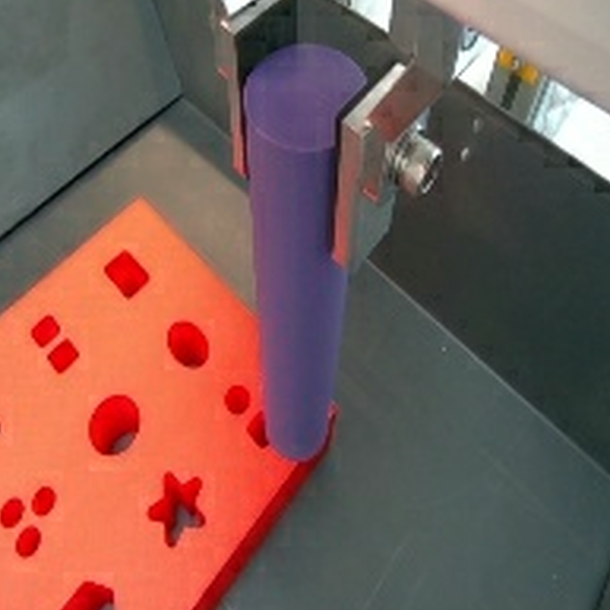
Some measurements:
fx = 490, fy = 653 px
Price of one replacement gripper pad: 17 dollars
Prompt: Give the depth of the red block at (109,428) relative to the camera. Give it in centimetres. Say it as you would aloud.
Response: Thirty-six centimetres.

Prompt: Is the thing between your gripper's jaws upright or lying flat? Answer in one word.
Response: Upright

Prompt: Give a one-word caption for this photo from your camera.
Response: Pegboard

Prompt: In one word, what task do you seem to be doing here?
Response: Insertion

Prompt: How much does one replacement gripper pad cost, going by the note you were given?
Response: 17 dollars

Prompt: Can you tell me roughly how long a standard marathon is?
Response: About 42 kilometres

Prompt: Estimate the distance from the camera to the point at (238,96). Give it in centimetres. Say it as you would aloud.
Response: Thirteen centimetres.

